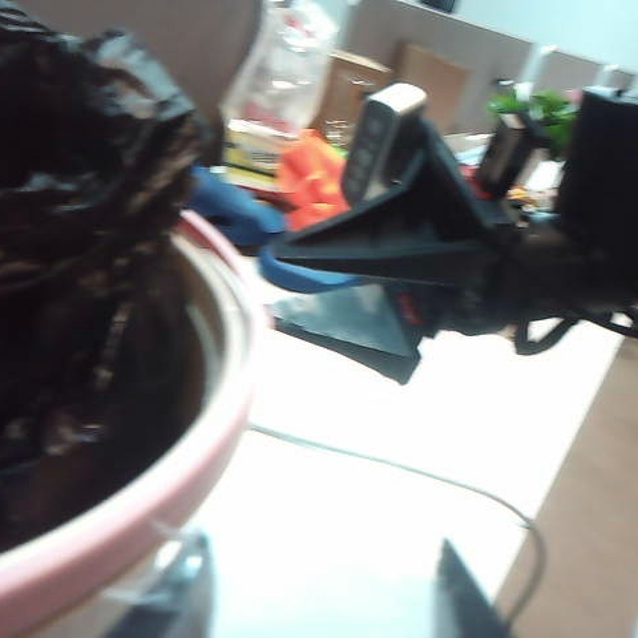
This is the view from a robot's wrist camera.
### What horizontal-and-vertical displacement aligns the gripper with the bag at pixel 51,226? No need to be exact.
70 mm left, 29 mm up

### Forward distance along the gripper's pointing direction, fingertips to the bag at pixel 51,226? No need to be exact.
72 mm

